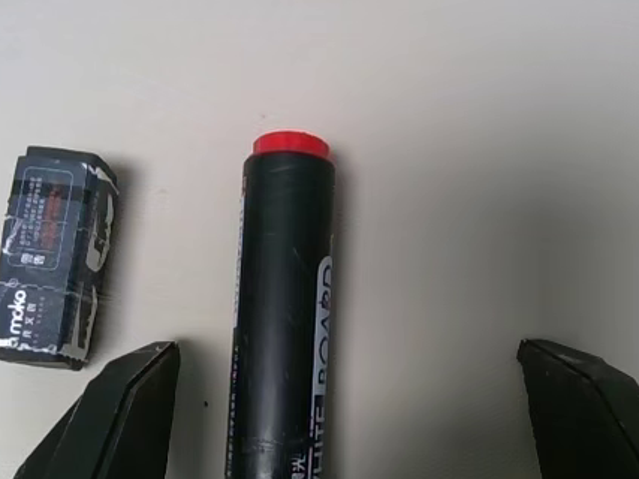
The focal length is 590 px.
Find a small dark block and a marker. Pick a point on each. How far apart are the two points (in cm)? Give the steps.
Small dark block: at (51, 261), depth ≈ 11.5 cm
Marker: at (280, 359), depth ≈ 11.0 cm
Offset across the image ≈ 4.9 cm
Depth offset = 11.5 - 11.0 = 0.5 cm
Total distance = √(offset across the image² + depth offset²) = √(4.9² + 0.5²) = 4.9 cm
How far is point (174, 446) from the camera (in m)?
0.12
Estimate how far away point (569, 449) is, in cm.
10.0
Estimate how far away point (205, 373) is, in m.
0.12
